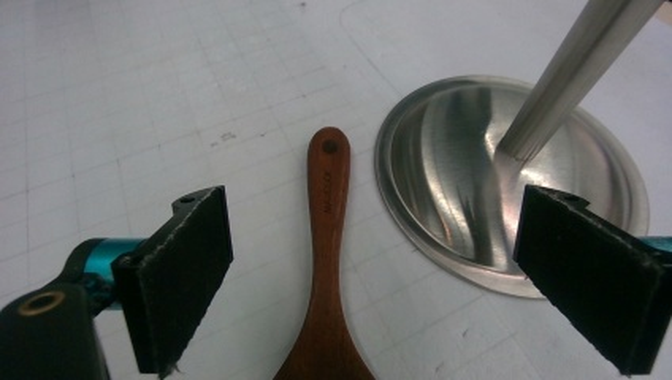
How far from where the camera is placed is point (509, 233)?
165mm

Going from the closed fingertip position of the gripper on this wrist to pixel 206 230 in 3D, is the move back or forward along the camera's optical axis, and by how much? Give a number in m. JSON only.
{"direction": "back", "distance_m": 0.032}

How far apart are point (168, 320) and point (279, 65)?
0.687 feet

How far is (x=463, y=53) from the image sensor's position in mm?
247

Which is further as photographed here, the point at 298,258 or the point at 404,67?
the point at 404,67

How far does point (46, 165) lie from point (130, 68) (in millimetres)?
87

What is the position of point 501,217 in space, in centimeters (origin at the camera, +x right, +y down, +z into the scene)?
(8.2, 1.4, 17.0)

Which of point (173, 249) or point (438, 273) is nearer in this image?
point (173, 249)

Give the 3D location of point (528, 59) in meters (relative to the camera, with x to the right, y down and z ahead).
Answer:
(0.136, -0.092, 0.242)

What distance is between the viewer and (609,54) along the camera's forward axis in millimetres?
124

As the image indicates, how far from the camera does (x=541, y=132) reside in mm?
162

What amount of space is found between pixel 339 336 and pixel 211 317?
5.9 cm

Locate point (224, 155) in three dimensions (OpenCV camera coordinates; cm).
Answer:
(-6.4, -1.9, 19.9)

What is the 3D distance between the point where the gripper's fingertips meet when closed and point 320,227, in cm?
5.3

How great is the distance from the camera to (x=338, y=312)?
5.52 inches

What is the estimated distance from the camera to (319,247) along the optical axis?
0.515 ft

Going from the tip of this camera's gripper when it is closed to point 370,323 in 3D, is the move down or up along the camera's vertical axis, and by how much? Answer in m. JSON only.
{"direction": "down", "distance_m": 0.052}

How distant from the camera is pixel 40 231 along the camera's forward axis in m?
0.175

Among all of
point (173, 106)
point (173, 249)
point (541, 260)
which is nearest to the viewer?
point (173, 249)

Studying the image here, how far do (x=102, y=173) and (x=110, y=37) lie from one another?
0.438ft

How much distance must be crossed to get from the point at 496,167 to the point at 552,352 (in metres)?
0.091

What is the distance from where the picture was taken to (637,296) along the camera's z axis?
0.198 ft

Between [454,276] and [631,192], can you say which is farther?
[631,192]

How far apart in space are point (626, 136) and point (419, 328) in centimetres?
17.5

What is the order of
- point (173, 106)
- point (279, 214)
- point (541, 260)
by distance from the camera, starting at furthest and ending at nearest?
1. point (173, 106)
2. point (279, 214)
3. point (541, 260)

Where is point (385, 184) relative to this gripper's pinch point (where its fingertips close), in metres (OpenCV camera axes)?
(0.018, -0.009, 0.073)

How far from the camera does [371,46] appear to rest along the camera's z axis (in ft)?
0.825
